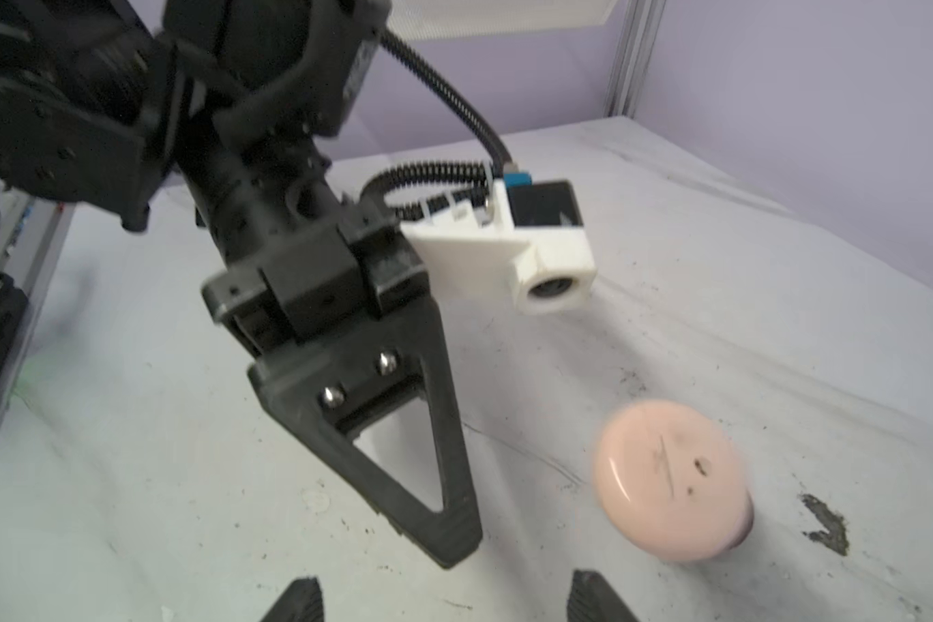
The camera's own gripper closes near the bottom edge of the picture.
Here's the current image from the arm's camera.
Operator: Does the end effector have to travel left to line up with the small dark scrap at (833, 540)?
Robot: no
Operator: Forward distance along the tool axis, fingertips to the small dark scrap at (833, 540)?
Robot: 113 mm
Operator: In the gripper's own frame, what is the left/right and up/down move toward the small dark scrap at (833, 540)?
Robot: right 208 mm, then down 111 mm
